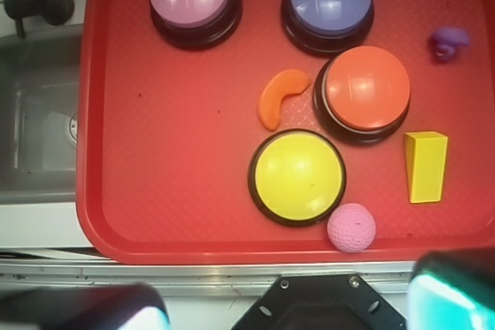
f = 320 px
Could you tell me whether the yellow button at column 298, row 172 would fit into a gap 100 millimeters wide? Return JSON.

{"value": true}

depth of the yellow button at column 298, row 172
Report lengths in mm. Return JSON.

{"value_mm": 257}

